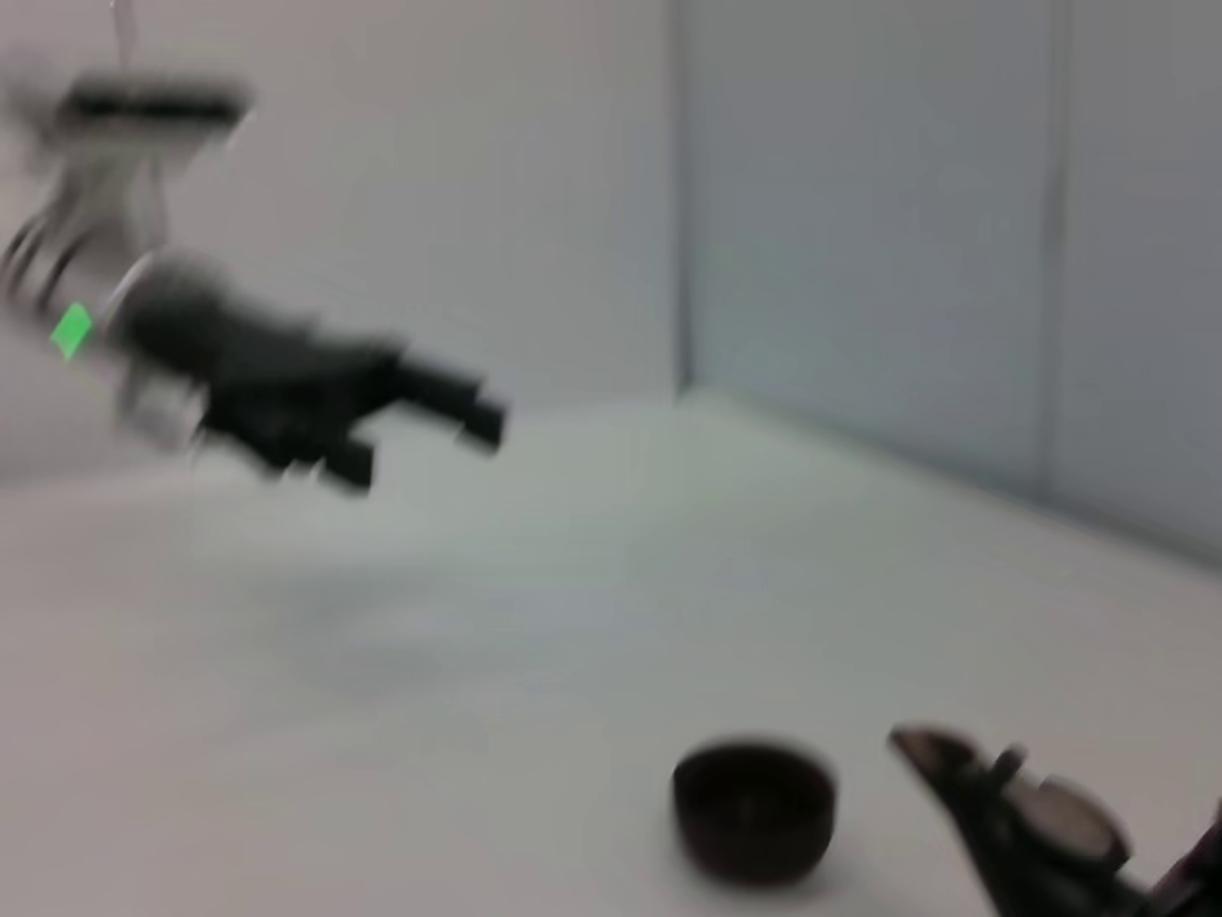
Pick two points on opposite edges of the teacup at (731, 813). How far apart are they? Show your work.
True span ≈ 4.8 cm
Edge pixels: (674, 813), (835, 813)
Span in pixels = 835 − 674 = 161 px
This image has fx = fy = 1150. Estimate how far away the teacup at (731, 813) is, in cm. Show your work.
Depth = focal length × true span / span in pixels = 1150 × 4.8 / 161 = 34.3 cm
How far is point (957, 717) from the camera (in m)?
0.443
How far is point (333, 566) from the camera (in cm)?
60.6
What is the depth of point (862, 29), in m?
0.752
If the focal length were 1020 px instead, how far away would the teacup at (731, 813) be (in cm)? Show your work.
Depth = focal length × true span / span in pixels = 1020 × 4.8 / 161 = 30.4 cm
